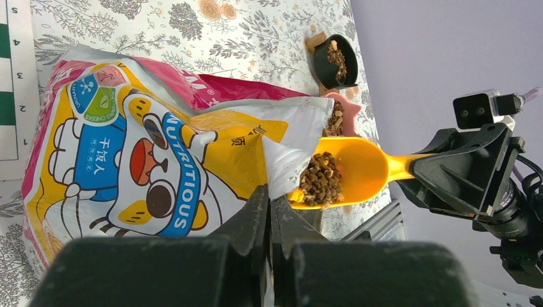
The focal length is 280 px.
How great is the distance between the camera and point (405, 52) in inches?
30.00

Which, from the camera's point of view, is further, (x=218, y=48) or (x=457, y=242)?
(x=457, y=242)

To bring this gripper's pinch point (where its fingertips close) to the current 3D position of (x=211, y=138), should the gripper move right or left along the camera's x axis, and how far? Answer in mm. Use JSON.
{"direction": "left", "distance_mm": 34}

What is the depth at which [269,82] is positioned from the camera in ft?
1.825

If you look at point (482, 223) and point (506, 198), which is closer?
point (506, 198)

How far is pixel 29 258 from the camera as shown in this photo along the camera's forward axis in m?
0.278

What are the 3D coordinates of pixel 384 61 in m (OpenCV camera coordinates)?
(0.328, -0.279, 0.805)

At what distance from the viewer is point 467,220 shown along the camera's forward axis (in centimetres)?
75.7

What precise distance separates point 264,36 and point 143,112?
43.6 centimetres

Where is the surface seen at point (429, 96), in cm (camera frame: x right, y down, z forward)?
(42.9, -16.5, 74.6)

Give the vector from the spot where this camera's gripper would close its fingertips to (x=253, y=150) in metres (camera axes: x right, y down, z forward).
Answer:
(-0.009, -0.022, 0.005)

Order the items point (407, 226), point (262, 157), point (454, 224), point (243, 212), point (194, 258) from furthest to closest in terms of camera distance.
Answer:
point (407, 226) > point (454, 224) > point (262, 157) > point (243, 212) > point (194, 258)

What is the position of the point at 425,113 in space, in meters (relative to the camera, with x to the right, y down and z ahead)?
(0.425, -0.120, 0.762)

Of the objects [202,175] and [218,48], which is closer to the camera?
[202,175]

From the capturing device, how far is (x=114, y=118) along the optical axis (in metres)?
0.196

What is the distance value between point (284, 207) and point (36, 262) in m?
0.316

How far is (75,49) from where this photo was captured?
32.5 centimetres

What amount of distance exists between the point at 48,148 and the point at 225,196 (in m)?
0.159

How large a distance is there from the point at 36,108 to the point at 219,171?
0.945 feet

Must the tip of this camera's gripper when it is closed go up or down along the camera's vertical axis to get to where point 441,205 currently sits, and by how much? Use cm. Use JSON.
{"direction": "down", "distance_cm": 3.3}

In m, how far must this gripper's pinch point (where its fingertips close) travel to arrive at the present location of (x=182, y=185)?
0.057

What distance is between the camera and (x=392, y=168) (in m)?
0.244

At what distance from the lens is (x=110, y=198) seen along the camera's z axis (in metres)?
0.188

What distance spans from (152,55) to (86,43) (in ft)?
0.268

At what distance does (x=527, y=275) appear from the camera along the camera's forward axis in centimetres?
32.4

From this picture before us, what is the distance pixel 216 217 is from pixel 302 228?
0.276 ft

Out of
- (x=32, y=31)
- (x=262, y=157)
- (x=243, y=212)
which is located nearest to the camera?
(x=243, y=212)
